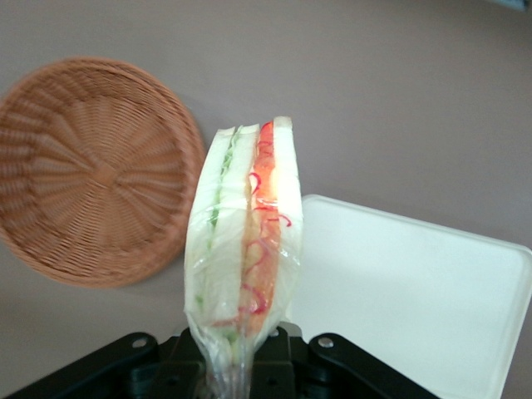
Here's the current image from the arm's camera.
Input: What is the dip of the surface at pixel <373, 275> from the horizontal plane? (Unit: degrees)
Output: 0
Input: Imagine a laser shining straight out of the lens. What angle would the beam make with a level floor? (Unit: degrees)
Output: 87
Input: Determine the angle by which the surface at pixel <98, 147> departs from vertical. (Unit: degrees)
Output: 86
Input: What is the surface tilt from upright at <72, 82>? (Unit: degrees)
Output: 34
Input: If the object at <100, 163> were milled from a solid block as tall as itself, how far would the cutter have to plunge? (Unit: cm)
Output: 4.3
